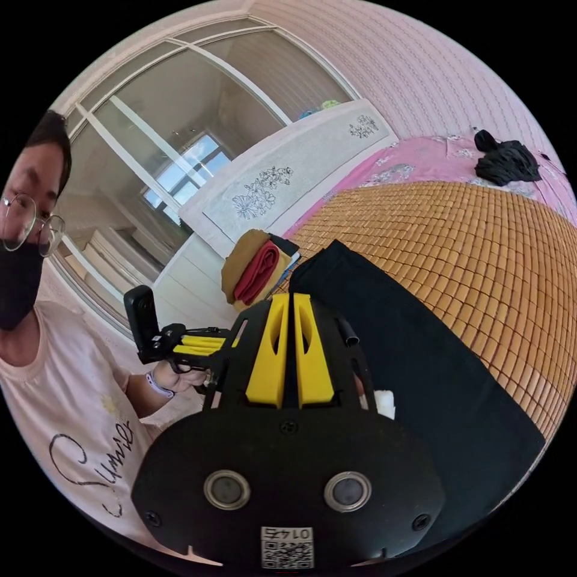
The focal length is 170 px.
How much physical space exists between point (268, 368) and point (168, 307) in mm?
1492

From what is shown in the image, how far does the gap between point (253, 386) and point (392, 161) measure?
1543 mm

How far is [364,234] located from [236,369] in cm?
67.8

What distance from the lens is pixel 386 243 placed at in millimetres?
500

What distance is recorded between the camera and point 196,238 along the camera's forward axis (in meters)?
1.072

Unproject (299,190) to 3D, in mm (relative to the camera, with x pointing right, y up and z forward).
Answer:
(65, 721, 1041)

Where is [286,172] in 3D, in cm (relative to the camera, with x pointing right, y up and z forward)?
(-2.6, 82.7, 97.1)

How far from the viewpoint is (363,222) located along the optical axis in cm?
65.8

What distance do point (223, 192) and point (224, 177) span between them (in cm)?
10.4

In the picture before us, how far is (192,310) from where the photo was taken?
1.273 metres

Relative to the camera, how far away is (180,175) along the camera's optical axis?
2.806 ft

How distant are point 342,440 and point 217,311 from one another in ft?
4.824

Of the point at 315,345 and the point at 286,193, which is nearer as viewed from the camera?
the point at 315,345

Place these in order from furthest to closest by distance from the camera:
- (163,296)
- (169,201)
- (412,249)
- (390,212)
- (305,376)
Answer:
(163,296), (169,201), (390,212), (412,249), (305,376)

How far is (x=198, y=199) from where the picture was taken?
0.872m

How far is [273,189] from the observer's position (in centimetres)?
98.7

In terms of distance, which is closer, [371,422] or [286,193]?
[371,422]

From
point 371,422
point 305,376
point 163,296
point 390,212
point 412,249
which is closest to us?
point 371,422

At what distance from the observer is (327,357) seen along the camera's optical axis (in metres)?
0.072

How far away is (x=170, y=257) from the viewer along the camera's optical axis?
1093 millimetres

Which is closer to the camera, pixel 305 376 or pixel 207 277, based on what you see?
pixel 305 376

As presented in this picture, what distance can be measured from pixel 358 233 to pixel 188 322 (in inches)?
56.18

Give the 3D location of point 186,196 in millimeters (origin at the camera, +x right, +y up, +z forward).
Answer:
(-726, 685, 933)
